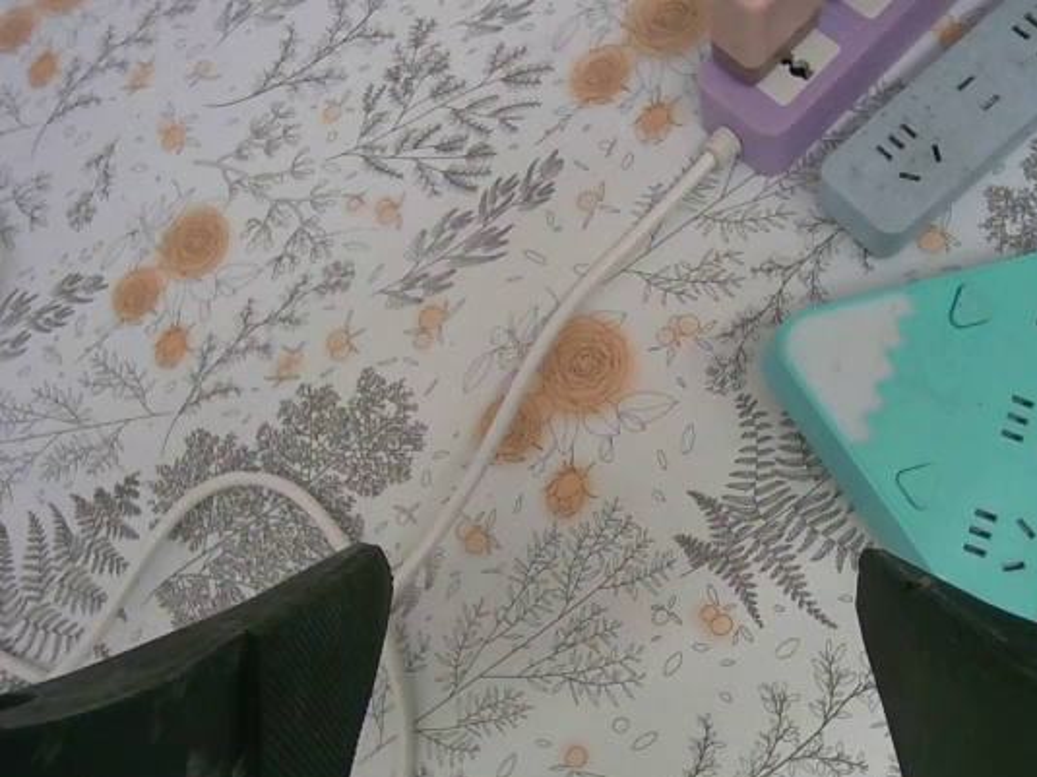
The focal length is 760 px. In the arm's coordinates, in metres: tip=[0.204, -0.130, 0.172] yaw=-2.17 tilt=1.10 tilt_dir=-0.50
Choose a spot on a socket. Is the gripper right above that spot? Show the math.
Socket: at (824, 82)
Going straight down, the gripper lands at: (698, 602)
Gap right in the image ≈ 0.058 m
Gap up in the image ≈ 0.203 m
Image right, in the arm's axes = (cos(yaw), sin(yaw)) = (cos(-2.17), sin(-2.17)) = (-0.564, -0.826)
Image up, in the arm's axes = (-sin(yaw), cos(yaw)) = (0.826, -0.564)
Move = gap right × image right + gap up × image up = 0.058 × (-0.564, -0.826) + 0.203 × (0.826, -0.564) = (0.135, -0.162) m
Goal = tip + move = (0.204, -0.130) + (0.135, -0.162) = (0.339, -0.292) m
Distance to move = √(0.135² + (-0.162)²) = 0.211 m
Lined up (within 0.02 m)? 0.211 ≥ 0.02, so no
